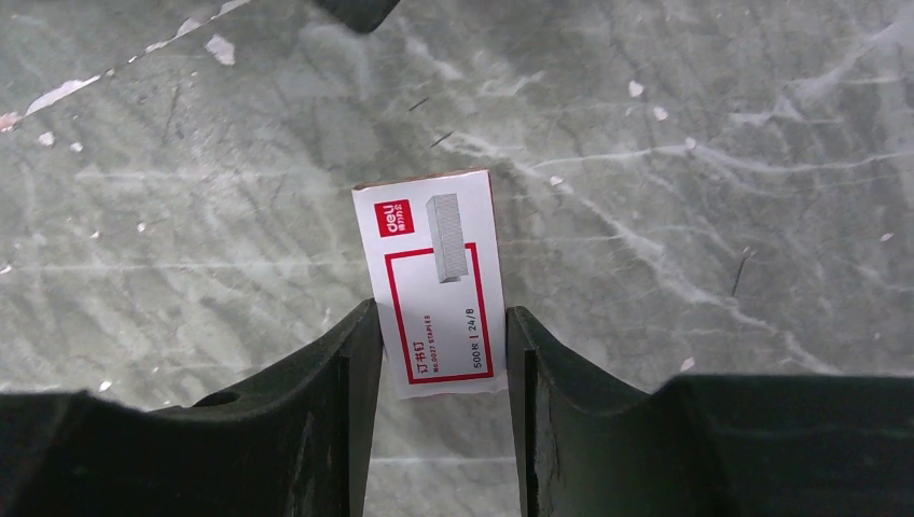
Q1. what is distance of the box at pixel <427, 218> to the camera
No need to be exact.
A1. Approx. 0.13 m.

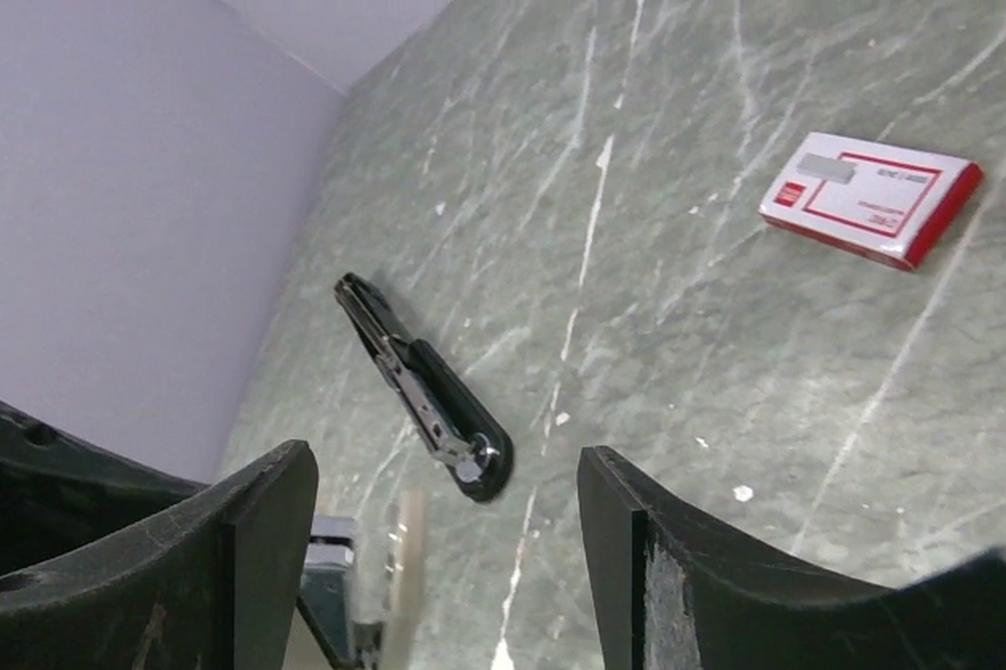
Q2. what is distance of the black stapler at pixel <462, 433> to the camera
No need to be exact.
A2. Approx. 0.40 m.

